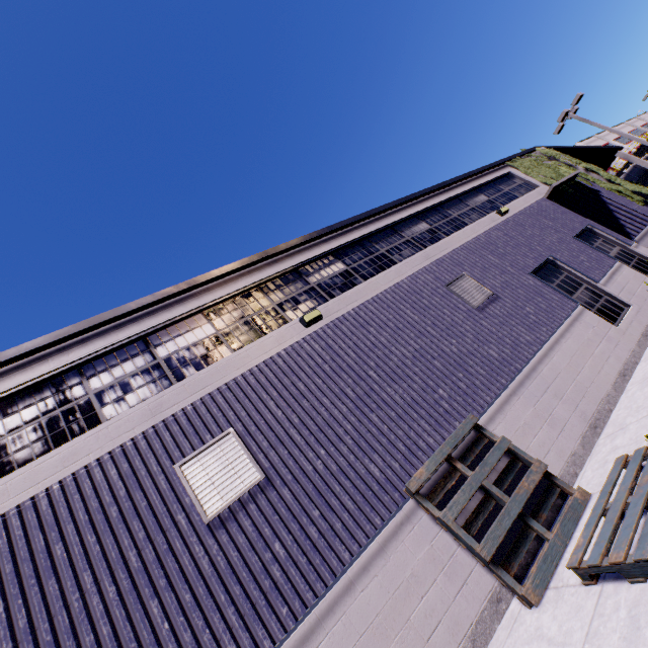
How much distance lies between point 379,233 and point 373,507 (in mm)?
7728

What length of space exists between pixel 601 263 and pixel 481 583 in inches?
414

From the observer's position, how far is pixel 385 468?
539 centimetres

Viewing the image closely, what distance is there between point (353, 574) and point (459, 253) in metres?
8.50

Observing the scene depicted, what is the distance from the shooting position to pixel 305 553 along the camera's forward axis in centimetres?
450

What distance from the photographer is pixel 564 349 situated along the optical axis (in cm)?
770

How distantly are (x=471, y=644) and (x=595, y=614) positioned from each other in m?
1.72

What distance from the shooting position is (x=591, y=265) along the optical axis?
10242mm

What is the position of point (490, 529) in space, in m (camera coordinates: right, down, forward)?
(2.33, 2.87, 4.54)

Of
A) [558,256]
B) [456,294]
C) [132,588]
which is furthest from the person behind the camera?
[558,256]

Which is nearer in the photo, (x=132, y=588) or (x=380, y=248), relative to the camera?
(x=132, y=588)

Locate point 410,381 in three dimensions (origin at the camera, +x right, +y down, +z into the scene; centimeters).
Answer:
(175, 116, 656)

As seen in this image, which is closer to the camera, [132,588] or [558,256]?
[132,588]

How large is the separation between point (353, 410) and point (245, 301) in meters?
3.58

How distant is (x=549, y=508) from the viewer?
488 cm

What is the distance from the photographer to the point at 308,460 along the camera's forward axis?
5.31 meters

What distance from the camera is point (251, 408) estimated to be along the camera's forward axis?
576 cm

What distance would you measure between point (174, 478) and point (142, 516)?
0.59 m

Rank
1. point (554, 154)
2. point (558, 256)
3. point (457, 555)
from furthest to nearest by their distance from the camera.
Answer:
point (554, 154)
point (558, 256)
point (457, 555)

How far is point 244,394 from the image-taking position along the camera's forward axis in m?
5.91

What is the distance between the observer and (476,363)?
7074 mm

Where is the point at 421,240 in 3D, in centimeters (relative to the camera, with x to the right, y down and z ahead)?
(307, -263, 1020)
